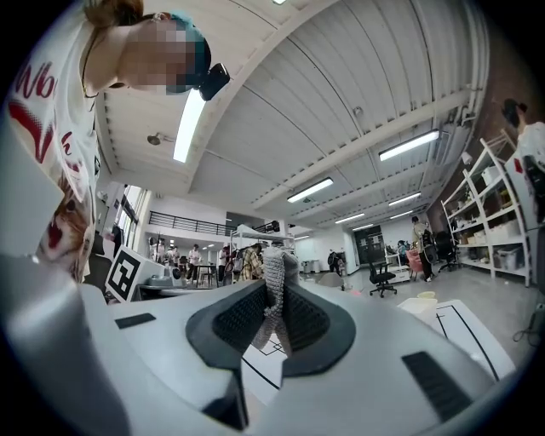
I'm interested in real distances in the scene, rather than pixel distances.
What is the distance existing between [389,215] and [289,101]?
5.75 m

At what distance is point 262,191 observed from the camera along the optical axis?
353.8cm

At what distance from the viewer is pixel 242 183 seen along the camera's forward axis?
123.47 inches

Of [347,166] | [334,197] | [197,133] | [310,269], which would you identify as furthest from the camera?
[310,269]

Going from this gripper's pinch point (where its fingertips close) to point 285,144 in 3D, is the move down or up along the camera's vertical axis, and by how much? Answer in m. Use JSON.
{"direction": "up", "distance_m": 1.333}

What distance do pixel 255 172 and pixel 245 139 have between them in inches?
34.18

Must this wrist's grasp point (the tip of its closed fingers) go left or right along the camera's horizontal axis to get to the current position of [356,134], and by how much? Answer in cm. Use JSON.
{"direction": "right", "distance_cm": 145.0}

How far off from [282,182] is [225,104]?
2207mm

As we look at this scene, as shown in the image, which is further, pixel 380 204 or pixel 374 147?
pixel 380 204

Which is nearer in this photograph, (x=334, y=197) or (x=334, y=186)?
(x=334, y=186)

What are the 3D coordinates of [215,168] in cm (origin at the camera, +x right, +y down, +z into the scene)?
(-123.5, -104.6, 251.4)

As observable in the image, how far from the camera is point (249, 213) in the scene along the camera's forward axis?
13.913 ft

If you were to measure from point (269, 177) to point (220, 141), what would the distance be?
1382 mm

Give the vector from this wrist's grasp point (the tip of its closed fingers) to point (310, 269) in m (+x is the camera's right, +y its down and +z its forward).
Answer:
(1.501, 2.090, 4.836)

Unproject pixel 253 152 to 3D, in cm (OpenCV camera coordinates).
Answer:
(-37.7, -120.3, 221.0)

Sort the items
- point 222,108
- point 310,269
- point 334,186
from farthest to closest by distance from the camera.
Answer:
point 310,269
point 334,186
point 222,108

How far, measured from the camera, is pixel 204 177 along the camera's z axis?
275.9 centimetres

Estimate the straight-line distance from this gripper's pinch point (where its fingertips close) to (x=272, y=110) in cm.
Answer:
205.2

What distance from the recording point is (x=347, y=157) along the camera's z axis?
2.09m

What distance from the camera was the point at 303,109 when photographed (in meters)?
1.47

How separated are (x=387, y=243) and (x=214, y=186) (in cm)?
682.6

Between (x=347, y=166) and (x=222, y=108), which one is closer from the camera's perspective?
(x=222, y=108)

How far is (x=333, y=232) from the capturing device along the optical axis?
5020 mm

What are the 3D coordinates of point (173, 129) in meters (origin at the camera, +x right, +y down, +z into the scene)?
(-1.585, -1.392, 1.481)

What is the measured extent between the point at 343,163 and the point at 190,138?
290.3 centimetres

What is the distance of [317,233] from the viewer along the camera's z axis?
17.347 ft

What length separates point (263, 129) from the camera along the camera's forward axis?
5.783 ft
